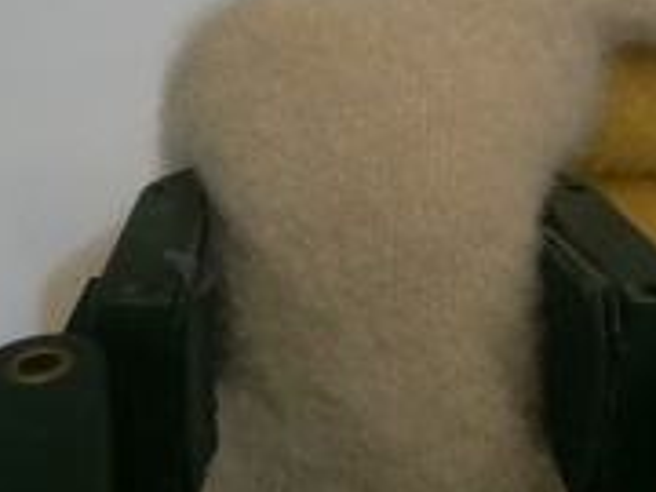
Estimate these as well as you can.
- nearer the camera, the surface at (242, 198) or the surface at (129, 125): The surface at (242, 198).
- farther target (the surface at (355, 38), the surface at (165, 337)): The surface at (355, 38).
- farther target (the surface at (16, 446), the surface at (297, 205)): The surface at (297, 205).
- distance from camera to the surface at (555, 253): 3 in.
